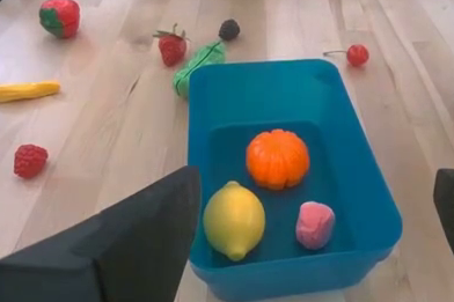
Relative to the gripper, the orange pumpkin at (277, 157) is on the left.
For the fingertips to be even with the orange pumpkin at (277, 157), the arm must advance 17.6 cm.
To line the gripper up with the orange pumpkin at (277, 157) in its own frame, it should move 1.3 cm to the left and 6.8 cm down.
